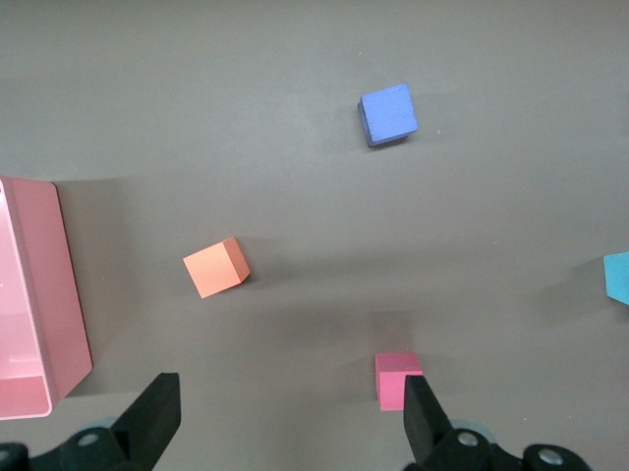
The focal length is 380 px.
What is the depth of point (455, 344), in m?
0.576
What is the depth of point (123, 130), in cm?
54.2
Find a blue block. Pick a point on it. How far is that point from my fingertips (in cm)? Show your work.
Where the fingertips would meet: at (293, 383), depth ≈ 16.4 cm
Blue block: at (387, 113), depth ≈ 46.9 cm
Forward = object depth - fingertip depth = 46.9 - 16.4 = 30.5 cm
Right of the fingertips ≈ 9.7 cm
Down from the fingertips ≈ -21.8 cm
Straight-line distance = √(forward² + right² + down²) = √(30.5² + 9.7² + (-21.8)²) = 38.7 cm
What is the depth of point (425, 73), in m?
0.515
